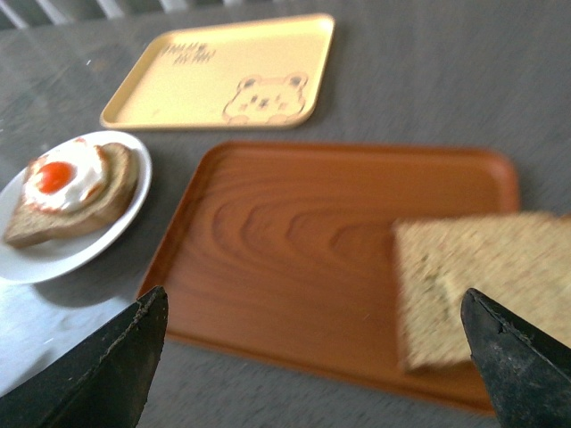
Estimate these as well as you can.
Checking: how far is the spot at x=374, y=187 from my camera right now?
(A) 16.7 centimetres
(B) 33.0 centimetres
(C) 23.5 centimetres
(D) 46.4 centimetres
B

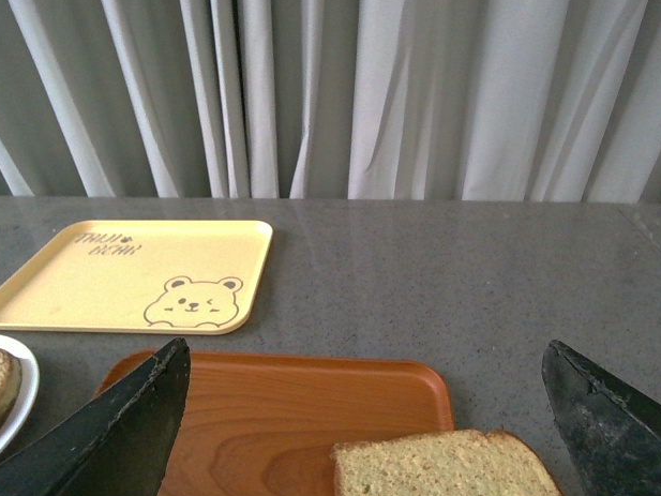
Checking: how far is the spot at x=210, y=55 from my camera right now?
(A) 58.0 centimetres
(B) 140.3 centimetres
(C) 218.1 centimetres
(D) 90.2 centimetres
A

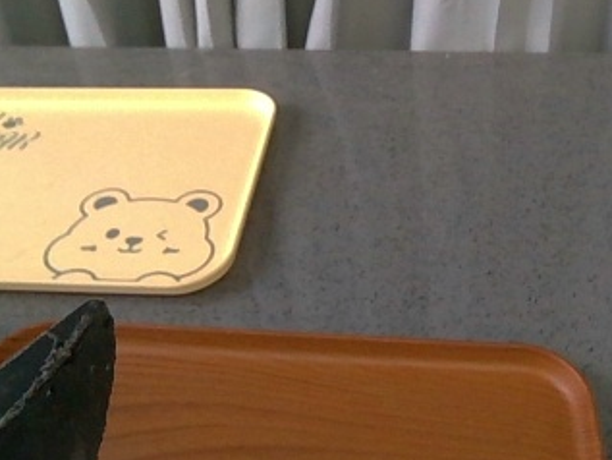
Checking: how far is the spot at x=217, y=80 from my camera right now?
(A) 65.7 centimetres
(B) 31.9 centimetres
A

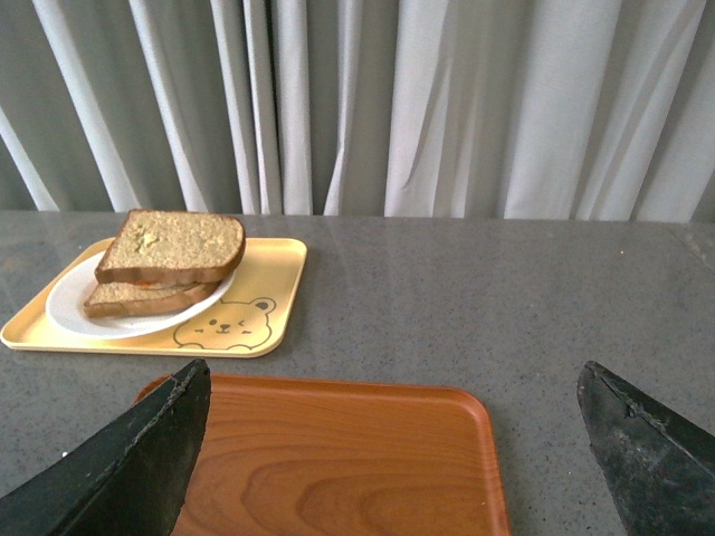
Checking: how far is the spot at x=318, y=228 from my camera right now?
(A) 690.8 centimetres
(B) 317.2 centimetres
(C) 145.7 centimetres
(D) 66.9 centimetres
D

